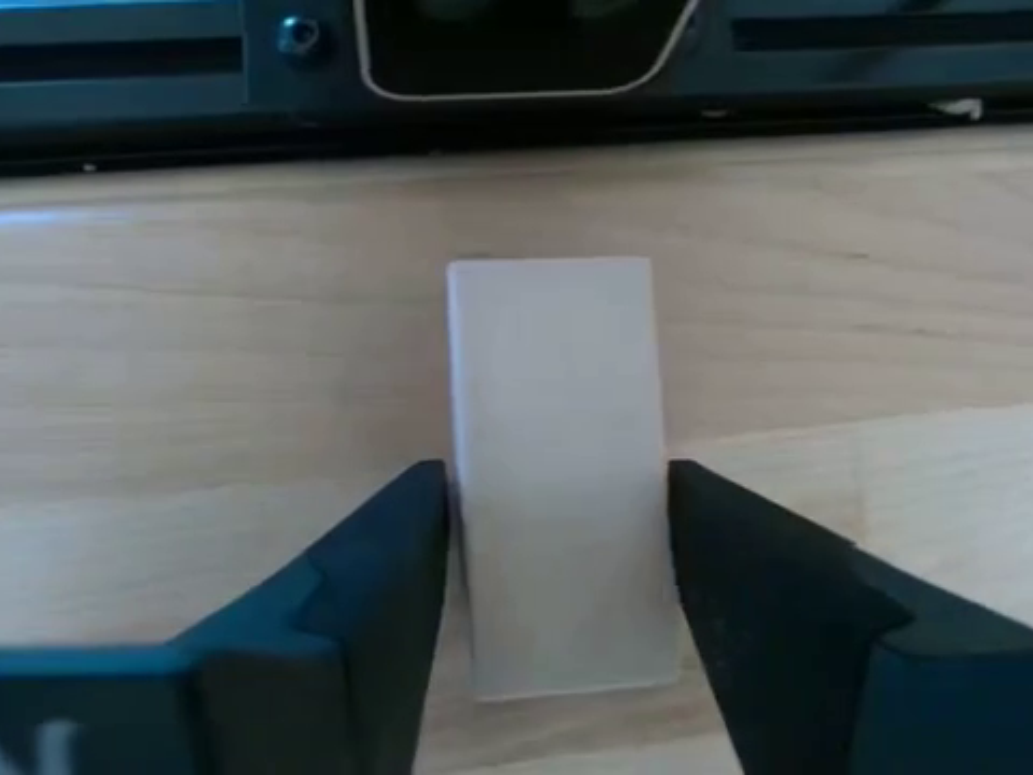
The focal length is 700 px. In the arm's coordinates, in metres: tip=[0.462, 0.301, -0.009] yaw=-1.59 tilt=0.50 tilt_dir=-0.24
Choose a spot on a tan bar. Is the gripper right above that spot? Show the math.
Tan bar: pixel (554, 466)
Where the gripper would land: (555, 507)
Offset right in the picture ≈ -0.004 m
Offset up in the picture ≈ 0.007 m
Picture right, in the arm's axes = (cos(yaw), sin(yaw)) = (cos(-1.59), sin(-1.59)) = (-0.019, -1.000)
Picture up, in the arm's axes = (-sin(yaw), cos(yaw)) = (1.000, -0.019)
Move = offset right * picture right + offset up * picture up = -0.004 * (-0.019, -1.000) + 0.007 * (1.000, -0.019) = (0.007, 0.004) m
New position = tip + move = (0.462, 0.301) + (0.007, 0.004) = (0.469, 0.305) m
Length of the move = sqrt(0.007^2 + 0.004^2) = 0.008 m
Lined up (within 0.02 m)? 0.008 < 0.02, so yes
